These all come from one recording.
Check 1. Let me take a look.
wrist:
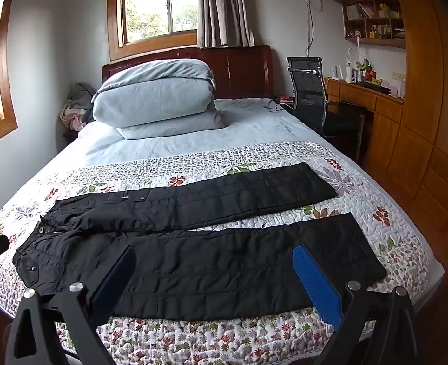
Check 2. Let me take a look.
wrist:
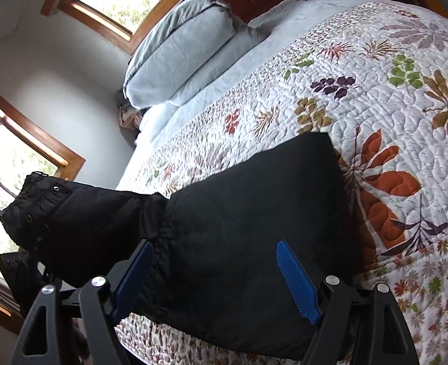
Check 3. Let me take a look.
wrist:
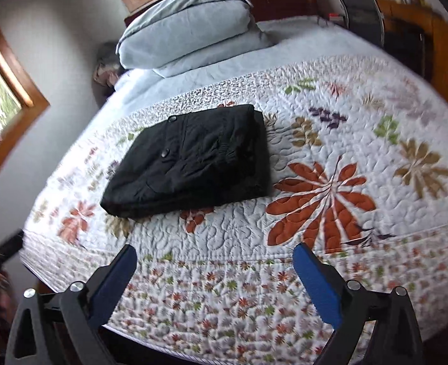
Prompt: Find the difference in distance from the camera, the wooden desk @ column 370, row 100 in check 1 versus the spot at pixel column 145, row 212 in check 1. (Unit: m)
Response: about 0.809 meters

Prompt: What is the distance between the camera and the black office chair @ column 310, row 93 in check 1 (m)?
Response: about 1.301 meters

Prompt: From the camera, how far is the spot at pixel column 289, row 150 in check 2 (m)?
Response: about 0.193 meters

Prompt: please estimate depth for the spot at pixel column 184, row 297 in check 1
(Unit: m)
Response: about 0.293 meters

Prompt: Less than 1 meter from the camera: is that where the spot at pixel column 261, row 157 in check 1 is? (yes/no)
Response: yes

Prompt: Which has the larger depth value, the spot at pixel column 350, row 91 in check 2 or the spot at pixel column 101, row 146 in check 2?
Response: the spot at pixel column 101, row 146 in check 2

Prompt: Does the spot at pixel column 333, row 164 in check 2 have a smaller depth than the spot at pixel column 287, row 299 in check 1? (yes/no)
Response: yes

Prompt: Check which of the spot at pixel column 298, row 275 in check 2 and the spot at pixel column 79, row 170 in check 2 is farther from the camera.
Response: the spot at pixel column 79, row 170 in check 2

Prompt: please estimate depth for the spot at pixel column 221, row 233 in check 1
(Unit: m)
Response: about 0.419 meters

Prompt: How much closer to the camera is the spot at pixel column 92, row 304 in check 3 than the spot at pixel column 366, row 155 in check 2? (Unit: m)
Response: 0.113 meters

